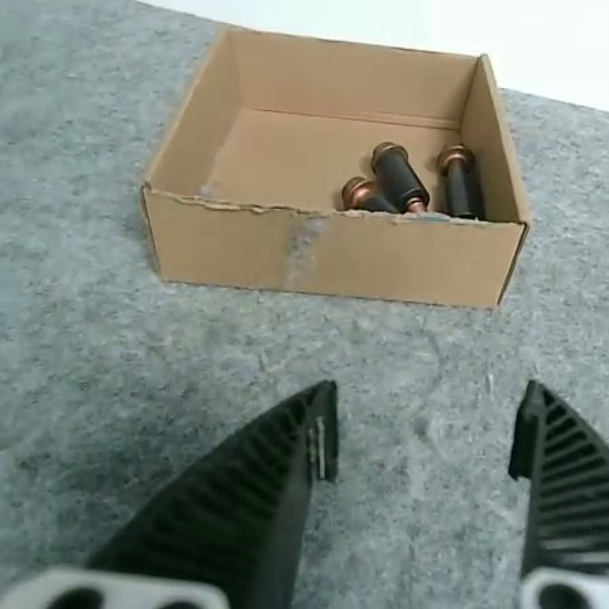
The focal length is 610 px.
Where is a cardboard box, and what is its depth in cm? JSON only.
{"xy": [285, 114], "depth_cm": 36.6}
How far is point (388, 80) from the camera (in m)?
0.354
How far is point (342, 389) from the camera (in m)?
0.234
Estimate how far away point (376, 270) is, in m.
0.255
